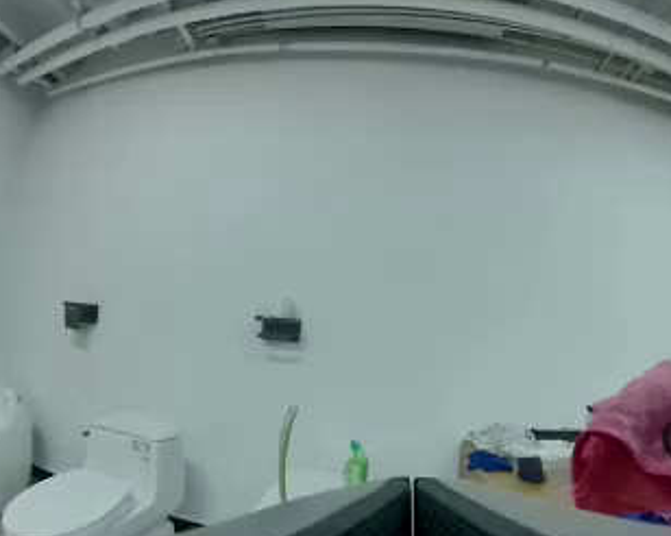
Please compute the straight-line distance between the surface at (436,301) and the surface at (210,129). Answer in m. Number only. 1.27
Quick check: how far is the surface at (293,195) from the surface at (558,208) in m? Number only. 1.10
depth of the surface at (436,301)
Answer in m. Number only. 1.18
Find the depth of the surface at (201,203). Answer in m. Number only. 1.44
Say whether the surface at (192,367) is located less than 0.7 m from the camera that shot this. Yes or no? no
